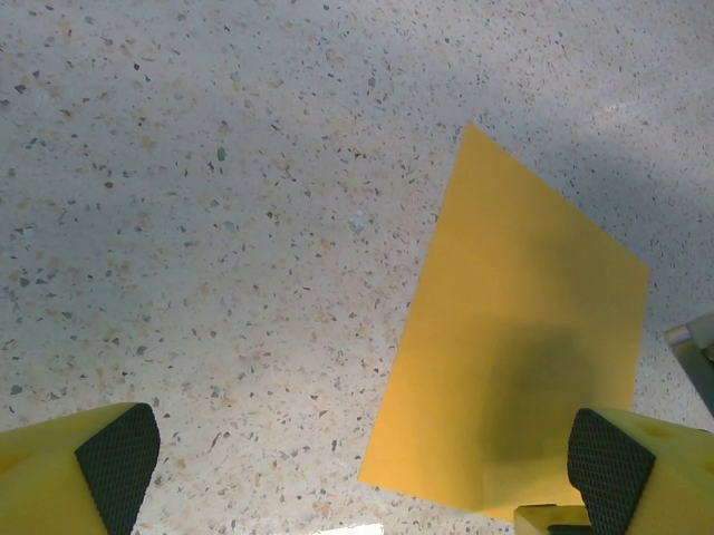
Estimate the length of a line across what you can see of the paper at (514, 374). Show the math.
Real size ≈ 18.9 cm
Opposite edges: (473, 510), (567, 202)
Size in the image = √((567 − 473)² + (510 − 202)²) = 322 px
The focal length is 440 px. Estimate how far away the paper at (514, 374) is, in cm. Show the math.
Depth = focal length × real size / size in the image = 440 × 18.9 / 322 = 25.8 cm
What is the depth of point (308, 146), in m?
0.188
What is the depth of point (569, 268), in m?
0.269
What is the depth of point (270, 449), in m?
0.164
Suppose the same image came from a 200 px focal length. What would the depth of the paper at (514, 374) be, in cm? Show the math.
Depth = focal length × real size / size in the image = 200 × 18.9 / 322 = 11.7 cm
